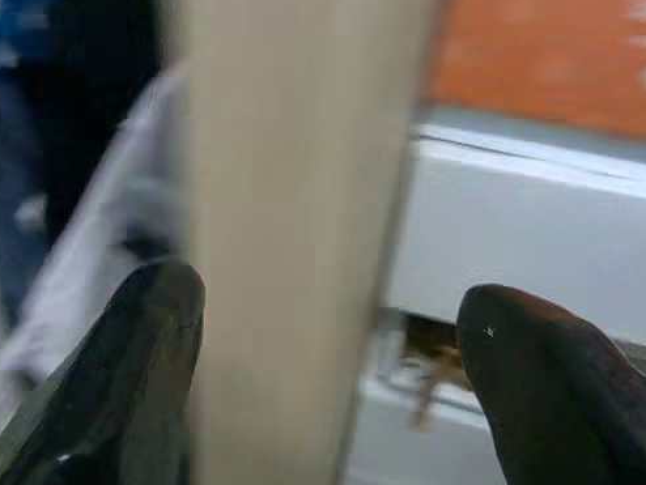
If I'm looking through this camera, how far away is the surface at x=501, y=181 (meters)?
About 0.350 meters.

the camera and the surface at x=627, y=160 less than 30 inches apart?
Yes.

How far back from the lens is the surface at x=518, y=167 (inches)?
About 13.6 inches.

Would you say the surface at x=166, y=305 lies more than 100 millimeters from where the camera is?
No.

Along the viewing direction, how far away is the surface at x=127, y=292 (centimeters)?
About 8.1 centimeters.

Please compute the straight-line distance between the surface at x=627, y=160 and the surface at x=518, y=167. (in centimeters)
About 6.8 centimeters.

